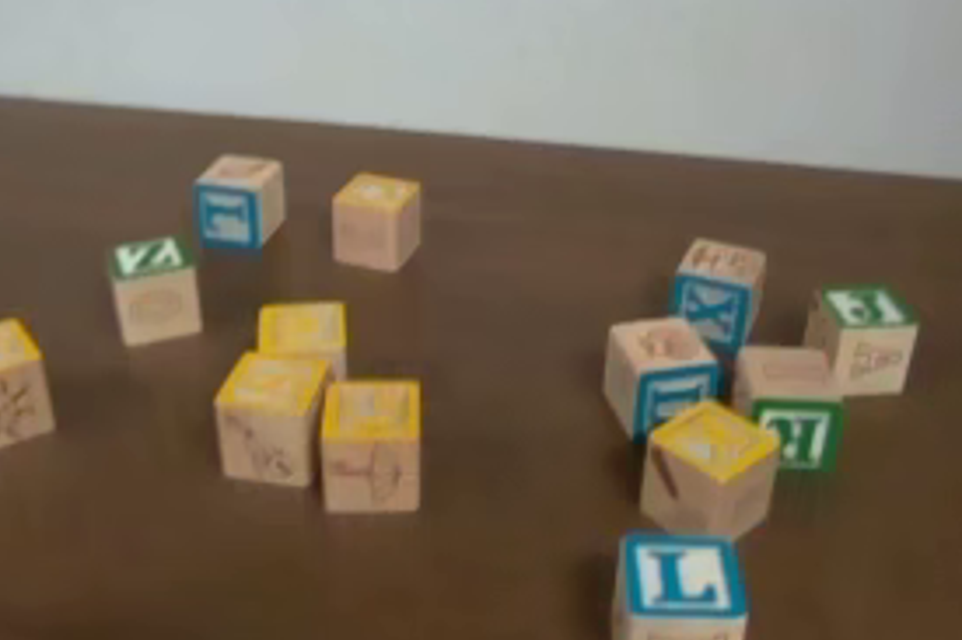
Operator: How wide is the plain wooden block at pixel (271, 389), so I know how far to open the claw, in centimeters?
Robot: 3.4 centimeters
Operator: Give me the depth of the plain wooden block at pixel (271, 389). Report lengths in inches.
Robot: 14.7 inches
